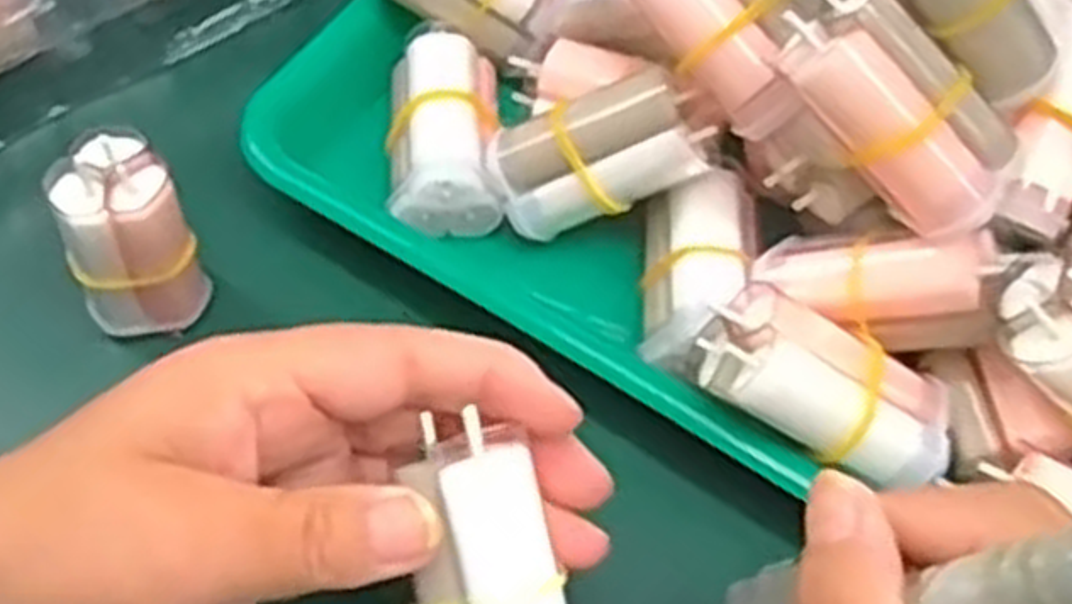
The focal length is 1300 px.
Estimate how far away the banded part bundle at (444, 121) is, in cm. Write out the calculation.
Opposite edges: (440, 30), (446, 238)
True size ≈ 6.9 cm
Apparent size = √((446 − 440)² + (238 − 30)²) = 208 px
Distance from the camera = focal length × true size ÷ apparent size = 1300 × 6.9 ÷ 208 = 43.1 cm
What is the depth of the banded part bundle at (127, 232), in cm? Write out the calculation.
Opposite edges: (87, 135), (165, 334)
True size ≈ 6.4 cm
Apparent size = √((165 − 87)² + (334 − 135)²) = 214 px
Distance from the camera = focal length × true size ÷ apparent size = 1300 × 6.4 ÷ 214 = 38.9 cm
